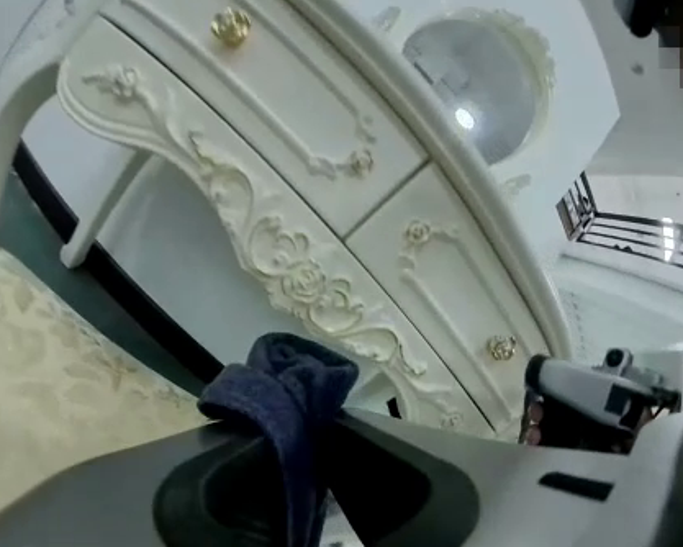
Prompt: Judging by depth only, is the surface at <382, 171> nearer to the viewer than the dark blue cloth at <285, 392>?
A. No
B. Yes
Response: A.

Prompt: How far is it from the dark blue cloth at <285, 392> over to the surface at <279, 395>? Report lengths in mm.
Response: 3 millimeters

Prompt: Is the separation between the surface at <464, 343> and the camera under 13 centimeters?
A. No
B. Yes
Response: A.

